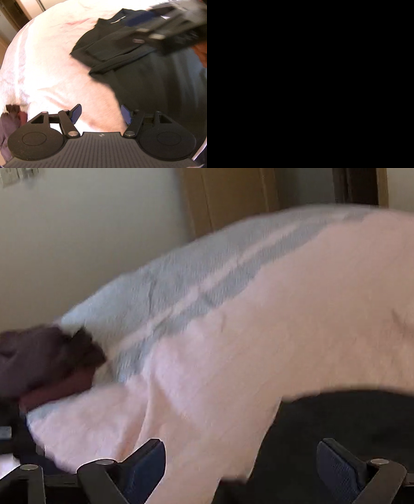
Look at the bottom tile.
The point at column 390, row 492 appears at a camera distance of 6.7 cm.
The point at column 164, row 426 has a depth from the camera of 38.8 cm.
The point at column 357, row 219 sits 86.3 cm from the camera.
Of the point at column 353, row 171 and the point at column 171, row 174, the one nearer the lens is the point at column 171, row 174.
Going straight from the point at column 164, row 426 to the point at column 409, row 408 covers 27.8 cm.
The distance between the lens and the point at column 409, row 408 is 31.6 cm.
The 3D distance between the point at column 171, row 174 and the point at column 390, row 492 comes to 179.5 cm.
